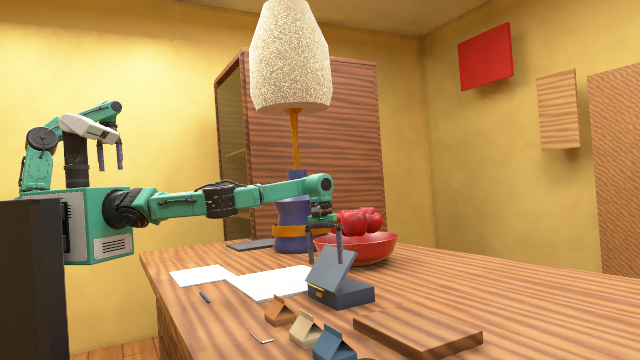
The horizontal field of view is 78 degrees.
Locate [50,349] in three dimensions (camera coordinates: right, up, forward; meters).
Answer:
(-0.663, -0.417, 0.970)

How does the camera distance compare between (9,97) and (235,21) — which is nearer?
(9,97)

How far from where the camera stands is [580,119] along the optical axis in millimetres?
3705

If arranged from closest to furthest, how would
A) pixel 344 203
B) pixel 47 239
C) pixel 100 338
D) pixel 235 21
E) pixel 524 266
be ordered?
pixel 47 239
pixel 524 266
pixel 344 203
pixel 100 338
pixel 235 21

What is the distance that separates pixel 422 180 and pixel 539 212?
1.608 metres

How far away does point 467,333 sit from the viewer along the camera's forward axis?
0.869m

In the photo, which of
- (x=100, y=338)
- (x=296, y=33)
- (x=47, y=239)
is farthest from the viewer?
(x=100, y=338)

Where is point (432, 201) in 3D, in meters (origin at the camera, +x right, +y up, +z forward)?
(1.564, -0.299, 5.480)

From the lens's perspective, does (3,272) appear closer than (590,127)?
Yes

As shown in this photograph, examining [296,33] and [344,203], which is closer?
[296,33]

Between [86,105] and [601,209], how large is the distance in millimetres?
4608

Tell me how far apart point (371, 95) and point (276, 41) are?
4.784 ft

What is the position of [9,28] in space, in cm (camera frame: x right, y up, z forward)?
(-264.0, 128.8, 335.2)

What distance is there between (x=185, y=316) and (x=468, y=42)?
4304mm

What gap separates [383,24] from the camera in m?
4.988

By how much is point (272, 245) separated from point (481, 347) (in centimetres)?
181.0

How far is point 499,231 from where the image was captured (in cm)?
455.4

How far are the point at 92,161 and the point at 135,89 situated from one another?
78.7 centimetres

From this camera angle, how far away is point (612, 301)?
109.4 centimetres

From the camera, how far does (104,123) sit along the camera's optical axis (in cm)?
153.2

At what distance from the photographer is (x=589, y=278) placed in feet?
4.375

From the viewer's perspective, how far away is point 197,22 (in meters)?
4.090

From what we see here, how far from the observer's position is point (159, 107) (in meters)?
3.881
